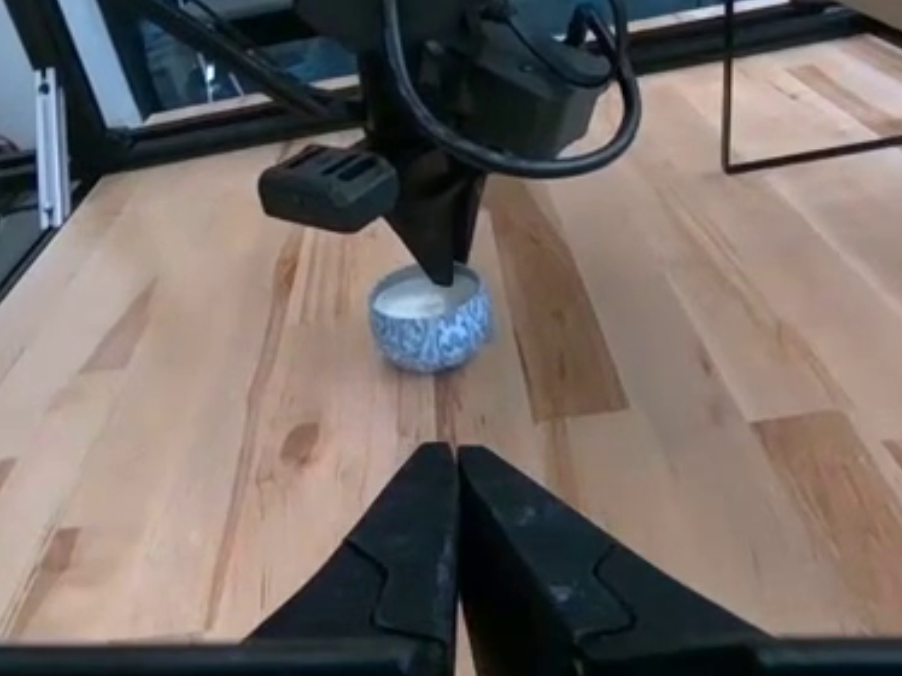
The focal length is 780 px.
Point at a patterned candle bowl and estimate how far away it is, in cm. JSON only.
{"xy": [432, 322], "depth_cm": 38.3}
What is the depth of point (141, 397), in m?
0.435
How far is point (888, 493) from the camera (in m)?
0.287
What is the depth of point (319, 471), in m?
0.357
